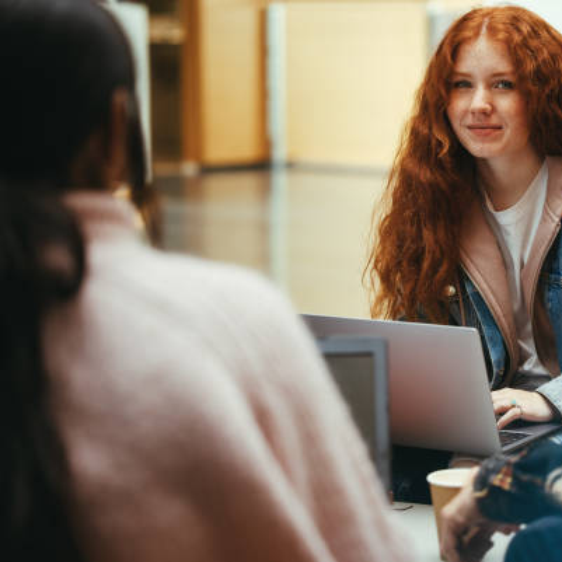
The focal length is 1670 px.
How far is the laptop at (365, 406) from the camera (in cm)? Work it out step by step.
Edge pixels: (319, 339), (389, 489)
Actual size ≈ 19.5 cm
Size in the image = √((389 - 319)² + (489 - 339)²) = 166 px
Distance = focal length · actual size / size in the image = 1670 · 19.5 / 166 = 196.2 cm
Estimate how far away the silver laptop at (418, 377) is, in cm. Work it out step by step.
Edge pixels: (305, 324), (480, 338)
Actual size ≈ 24.3 cm
Size in the image = √((480 - 305)² + (338 - 324)²) = 176 px
Distance = focal length · actual size / size in the image = 1670 · 24.3 / 176 = 230.6 cm
